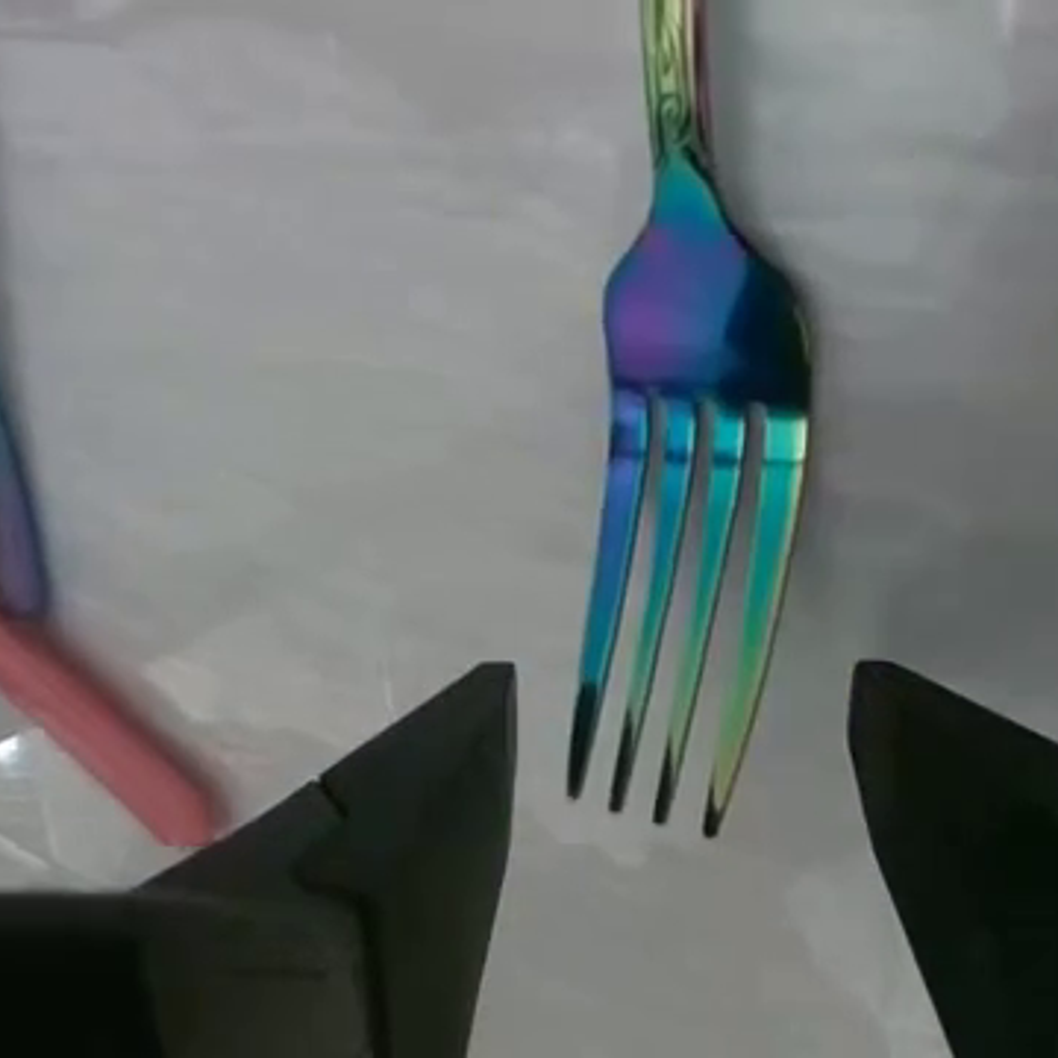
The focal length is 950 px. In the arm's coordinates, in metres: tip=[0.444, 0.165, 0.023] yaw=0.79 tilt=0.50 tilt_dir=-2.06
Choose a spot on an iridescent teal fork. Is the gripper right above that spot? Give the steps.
Iridescent teal fork: pixel (706, 333)
Going straight down, the gripper lands at: (726, 629)
Gap right in the picture ≈ -0.005 m
Gap up in the picture ≈ 0.037 m
Picture right, in the arm's axes = (cos(yaw), sin(yaw)) = (cos(0.79), sin(0.79)) = (0.704, 0.710)
Picture up, in the arm's axes = (-sin(yaw), cos(yaw)) = (-0.710, 0.704)
Move = gap right × picture right + gap up × picture up = -0.005 × (0.704, 0.710) + 0.037 × (-0.710, 0.704) = (-0.030, 0.022) m
New position = tip + move = (0.444, 0.165) + (-0.030, 0.022) = (0.414, 0.187) m
Length of the move = √((-0.030)² + 0.022²) = 0.037 m
Lined up (within 0.02 m)? 0.037 ≥ 0.02, so no
